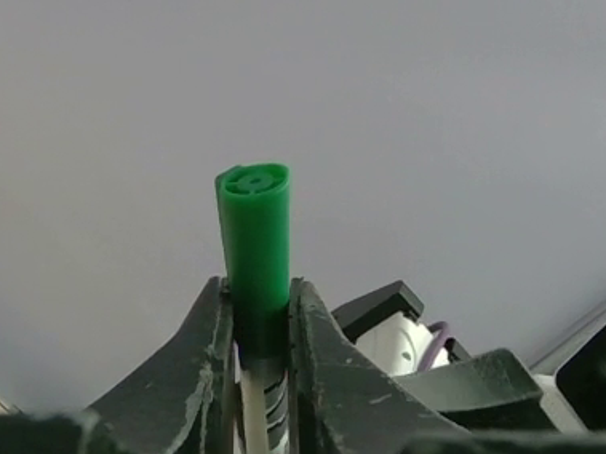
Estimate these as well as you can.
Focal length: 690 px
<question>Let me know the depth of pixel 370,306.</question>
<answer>approximately 20.6 in</answer>
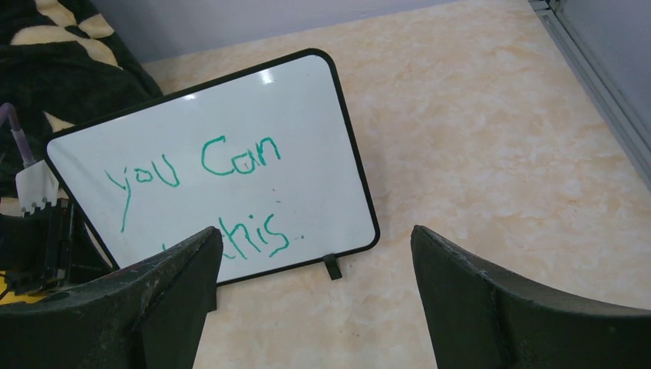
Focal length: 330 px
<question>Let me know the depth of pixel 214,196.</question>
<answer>approximately 13.3 in</answer>
